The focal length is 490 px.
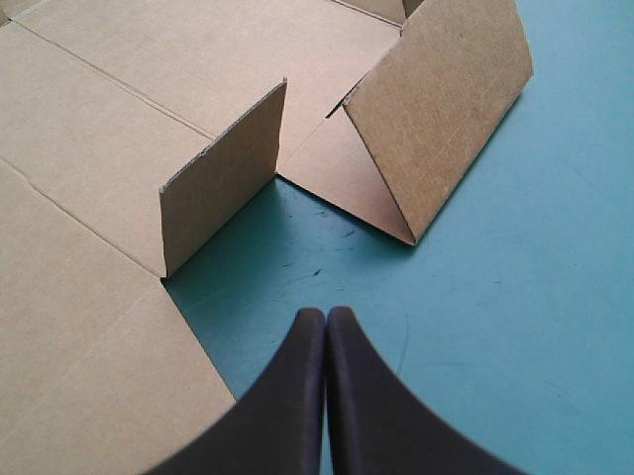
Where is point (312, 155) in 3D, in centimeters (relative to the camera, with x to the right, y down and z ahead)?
(-0.3, -4.1, 34.1)

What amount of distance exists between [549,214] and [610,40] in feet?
0.661

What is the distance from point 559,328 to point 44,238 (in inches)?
11.99

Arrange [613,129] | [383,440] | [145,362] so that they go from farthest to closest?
1. [613,129]
2. [145,362]
3. [383,440]

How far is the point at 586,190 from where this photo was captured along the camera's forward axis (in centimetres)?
32.4

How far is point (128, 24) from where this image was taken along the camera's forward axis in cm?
42.2

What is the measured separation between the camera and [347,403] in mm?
78

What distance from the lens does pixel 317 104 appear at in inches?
14.57

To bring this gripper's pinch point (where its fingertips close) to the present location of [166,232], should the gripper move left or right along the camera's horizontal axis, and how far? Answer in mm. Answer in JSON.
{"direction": "left", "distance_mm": 76}

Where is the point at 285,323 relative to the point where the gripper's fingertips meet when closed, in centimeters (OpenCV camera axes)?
(-1.8, 2.8, 15.0)

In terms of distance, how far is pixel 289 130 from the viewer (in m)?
0.355

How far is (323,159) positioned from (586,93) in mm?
211

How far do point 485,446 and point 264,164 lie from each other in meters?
0.194

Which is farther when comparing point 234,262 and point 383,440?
point 234,262

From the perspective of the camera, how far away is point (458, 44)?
0.998ft

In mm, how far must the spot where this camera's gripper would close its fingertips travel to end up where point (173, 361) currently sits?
163

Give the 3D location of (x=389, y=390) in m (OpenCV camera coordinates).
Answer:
(0.012, 0.029, 0.082)

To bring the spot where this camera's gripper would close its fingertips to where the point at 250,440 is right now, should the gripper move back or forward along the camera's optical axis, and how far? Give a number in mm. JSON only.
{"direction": "back", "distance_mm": 56}

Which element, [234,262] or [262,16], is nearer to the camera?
[234,262]

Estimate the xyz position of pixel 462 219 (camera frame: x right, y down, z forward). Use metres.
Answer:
(0.093, 0.003, 0.311)

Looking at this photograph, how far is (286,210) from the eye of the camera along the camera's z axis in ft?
1.034

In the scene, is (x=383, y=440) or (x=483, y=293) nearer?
(x=383, y=440)

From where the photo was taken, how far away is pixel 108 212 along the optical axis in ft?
1.026

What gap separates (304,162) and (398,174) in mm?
85

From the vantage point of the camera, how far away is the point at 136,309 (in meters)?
0.275

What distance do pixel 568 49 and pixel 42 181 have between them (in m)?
0.411

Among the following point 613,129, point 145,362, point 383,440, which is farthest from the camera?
point 613,129
